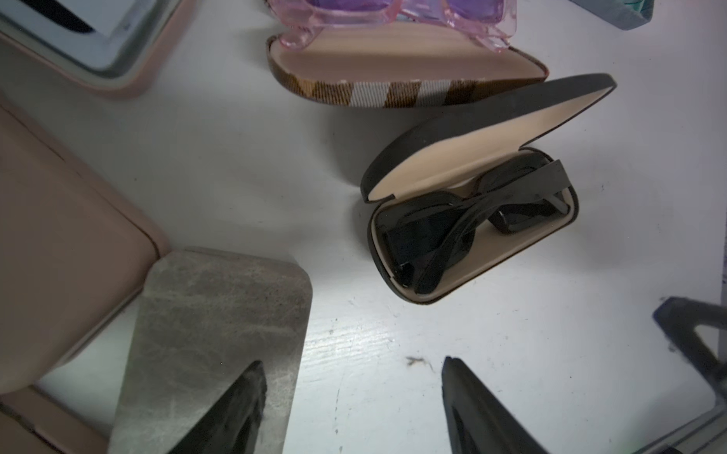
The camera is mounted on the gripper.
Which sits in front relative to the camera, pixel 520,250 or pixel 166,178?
Pixel 166,178 is nearer the lens.
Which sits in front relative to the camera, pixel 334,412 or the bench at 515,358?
Pixel 334,412 is nearer the lens.
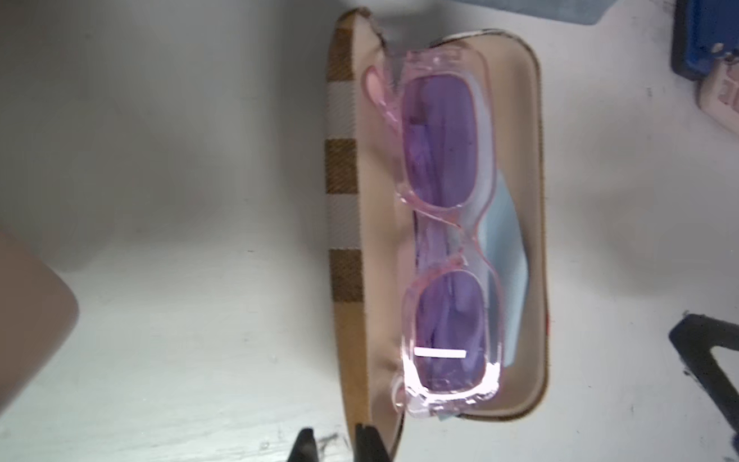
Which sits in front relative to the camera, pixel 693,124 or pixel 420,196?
Pixel 420,196 is nearer the lens.
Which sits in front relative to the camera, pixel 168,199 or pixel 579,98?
Pixel 168,199 is nearer the lens.
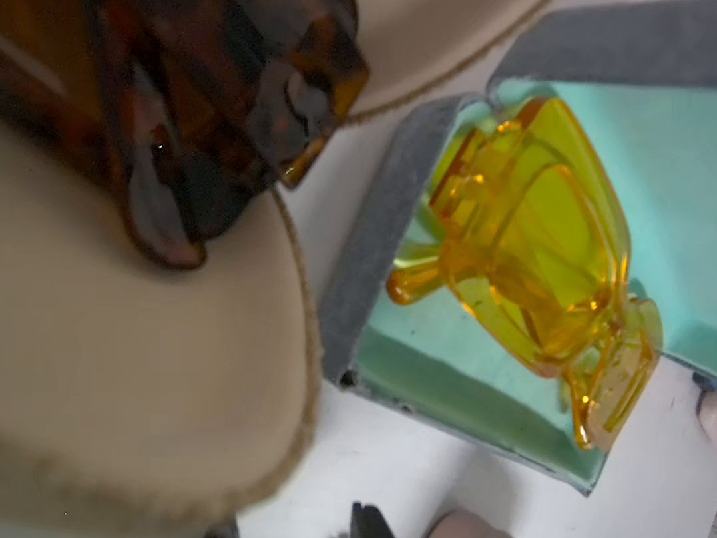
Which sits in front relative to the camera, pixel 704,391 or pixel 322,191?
Pixel 322,191 is nearer the lens.
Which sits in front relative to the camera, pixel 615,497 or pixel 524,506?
Pixel 524,506 is nearer the lens.
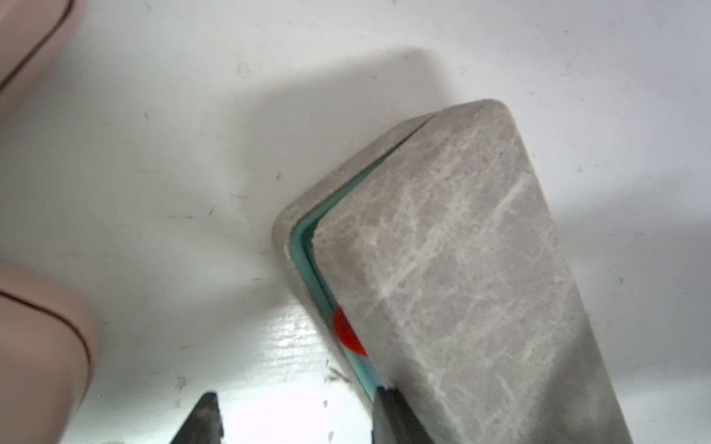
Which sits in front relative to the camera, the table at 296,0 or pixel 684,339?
The table at 296,0 is nearer the lens.
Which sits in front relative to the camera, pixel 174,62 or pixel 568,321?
Pixel 174,62 is nearer the lens.
